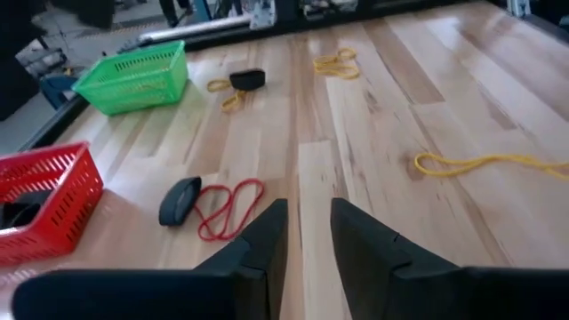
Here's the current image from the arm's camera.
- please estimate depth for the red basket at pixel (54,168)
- 311 mm, roughly.
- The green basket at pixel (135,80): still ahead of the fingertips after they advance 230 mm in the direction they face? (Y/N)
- Y
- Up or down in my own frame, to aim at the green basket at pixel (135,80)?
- It's up.
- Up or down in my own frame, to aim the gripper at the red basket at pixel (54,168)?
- It's down in the gripper's frame.
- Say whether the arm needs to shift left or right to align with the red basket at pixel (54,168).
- For the red basket at pixel (54,168), it's left.
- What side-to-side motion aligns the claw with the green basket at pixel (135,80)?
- Approximately 227 mm left.
